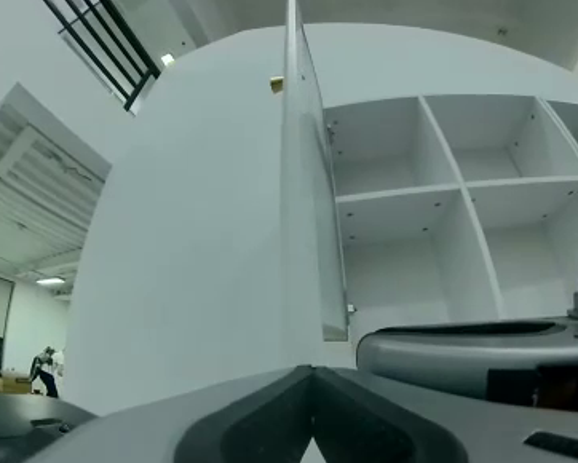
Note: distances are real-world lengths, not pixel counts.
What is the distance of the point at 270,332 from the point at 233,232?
367mm

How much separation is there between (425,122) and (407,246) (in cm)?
34.0

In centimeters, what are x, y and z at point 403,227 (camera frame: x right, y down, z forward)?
(28.9, -1.3, 57.3)

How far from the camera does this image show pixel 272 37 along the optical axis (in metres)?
1.625

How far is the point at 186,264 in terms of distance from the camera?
0.837 metres

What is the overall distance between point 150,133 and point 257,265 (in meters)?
1.238

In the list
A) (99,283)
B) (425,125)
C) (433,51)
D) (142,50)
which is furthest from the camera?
(142,50)

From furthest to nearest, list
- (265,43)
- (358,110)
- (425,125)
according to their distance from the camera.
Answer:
(265,43)
(358,110)
(425,125)

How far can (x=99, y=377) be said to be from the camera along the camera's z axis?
2.437ft

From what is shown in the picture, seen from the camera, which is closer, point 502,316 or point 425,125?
point 502,316

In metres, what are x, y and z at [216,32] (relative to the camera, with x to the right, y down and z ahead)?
(-1.030, -2.728, 2.786)

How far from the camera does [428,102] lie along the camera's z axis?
0.582m

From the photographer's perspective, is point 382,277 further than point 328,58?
No

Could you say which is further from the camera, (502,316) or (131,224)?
(131,224)

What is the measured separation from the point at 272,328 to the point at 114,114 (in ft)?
5.748

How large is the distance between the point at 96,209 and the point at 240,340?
1.214 meters

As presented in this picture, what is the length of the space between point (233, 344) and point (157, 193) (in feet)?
2.615

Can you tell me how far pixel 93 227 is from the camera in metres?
1.161

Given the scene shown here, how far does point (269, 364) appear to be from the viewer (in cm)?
60.3

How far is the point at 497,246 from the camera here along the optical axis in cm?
55.4

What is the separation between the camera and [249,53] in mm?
1553

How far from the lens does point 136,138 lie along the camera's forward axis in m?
1.432

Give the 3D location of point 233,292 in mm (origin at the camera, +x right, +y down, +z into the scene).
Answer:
(-173, 190, 730)
